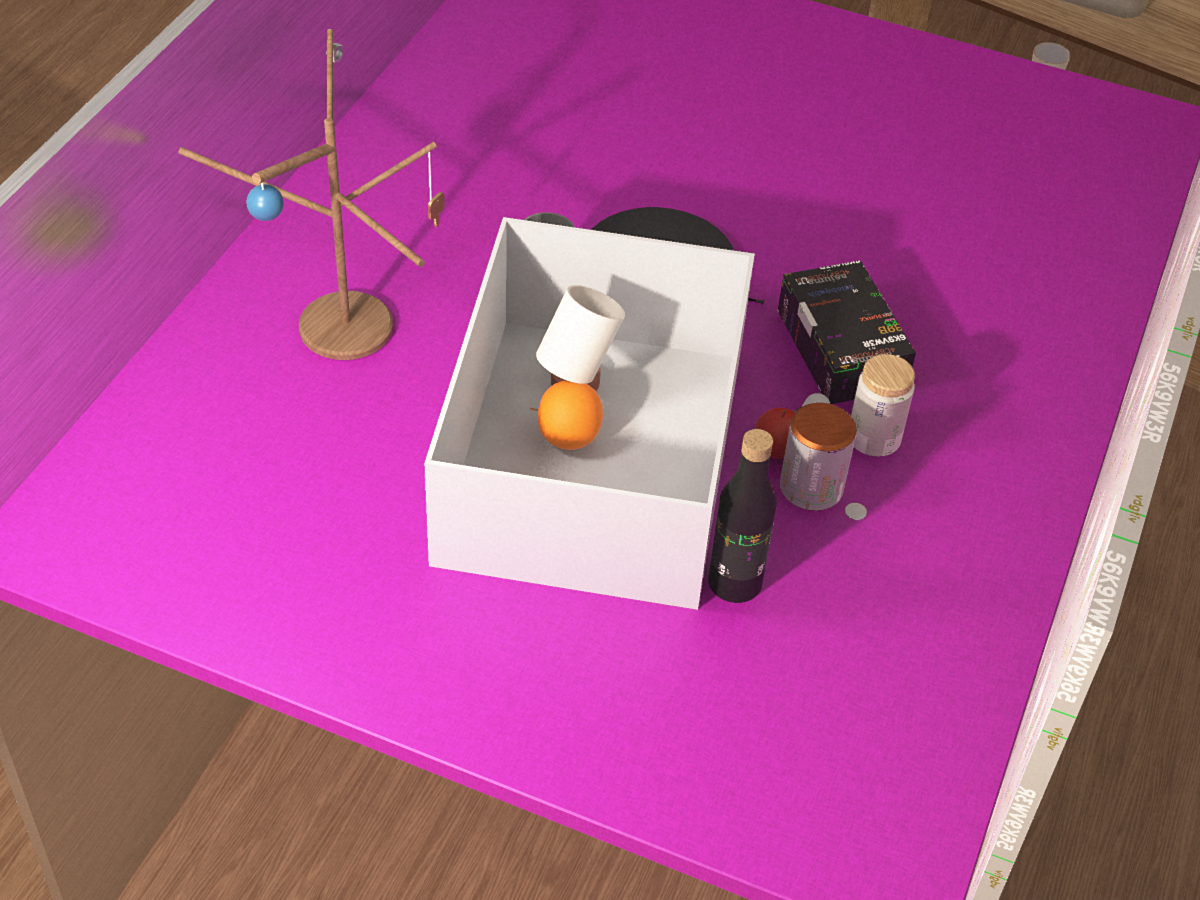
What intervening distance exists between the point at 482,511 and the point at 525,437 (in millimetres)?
234

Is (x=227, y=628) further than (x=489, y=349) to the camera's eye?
No

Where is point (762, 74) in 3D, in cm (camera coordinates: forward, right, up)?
(261.6, 23.8, 55.0)

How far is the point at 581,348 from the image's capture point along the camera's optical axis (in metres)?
2.035

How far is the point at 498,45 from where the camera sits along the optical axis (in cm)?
263.6

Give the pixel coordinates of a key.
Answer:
[436,207]

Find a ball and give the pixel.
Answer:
(265, 202)

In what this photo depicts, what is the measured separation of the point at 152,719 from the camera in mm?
2555

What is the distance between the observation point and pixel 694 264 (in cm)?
211.0

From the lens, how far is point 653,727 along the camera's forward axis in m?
1.841

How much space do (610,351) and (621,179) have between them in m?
0.339

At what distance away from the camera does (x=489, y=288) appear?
2059 mm

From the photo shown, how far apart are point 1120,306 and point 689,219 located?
57.0cm

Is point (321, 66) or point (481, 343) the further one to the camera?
point (321, 66)

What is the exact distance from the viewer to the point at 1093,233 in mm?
2406

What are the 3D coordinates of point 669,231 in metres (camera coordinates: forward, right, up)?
(2.357, 0.092, 0.289)

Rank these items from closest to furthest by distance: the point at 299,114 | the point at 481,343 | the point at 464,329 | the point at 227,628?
the point at 227,628
the point at 481,343
the point at 464,329
the point at 299,114

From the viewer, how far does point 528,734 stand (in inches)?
72.00

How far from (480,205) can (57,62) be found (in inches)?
79.30
